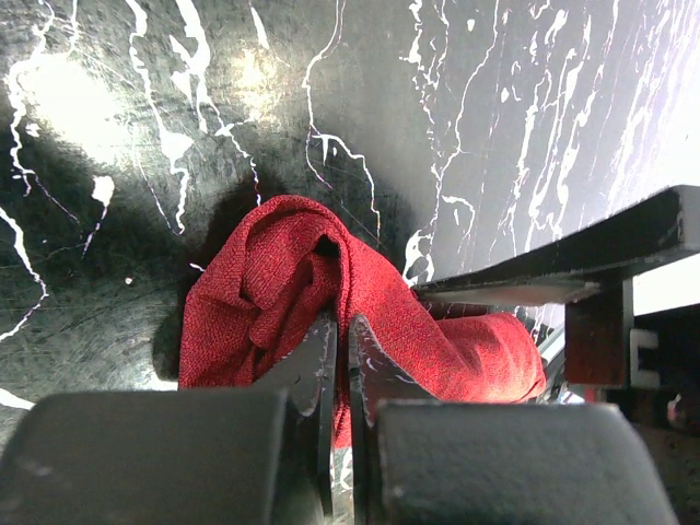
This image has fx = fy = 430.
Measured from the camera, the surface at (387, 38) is 14.8 cm away.
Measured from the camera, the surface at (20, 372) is 10.5 cm away.
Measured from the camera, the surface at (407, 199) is 18.9 cm away.
